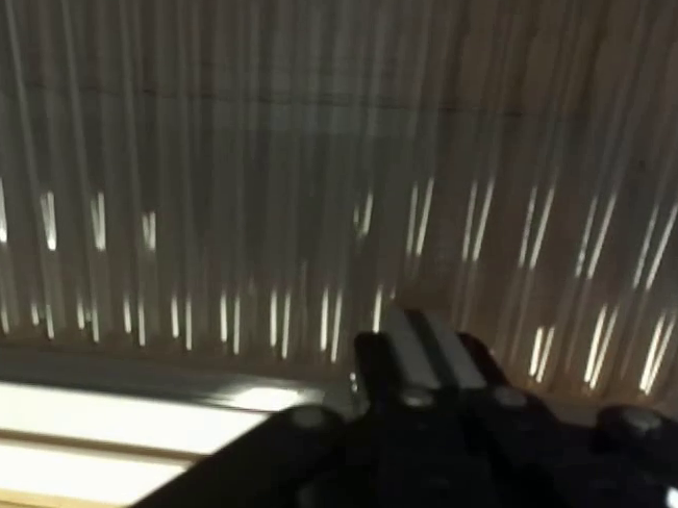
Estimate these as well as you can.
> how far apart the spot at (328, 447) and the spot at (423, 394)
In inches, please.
I get 0.9 inches.
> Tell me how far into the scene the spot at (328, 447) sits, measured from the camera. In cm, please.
Approximately 11.5 centimeters.
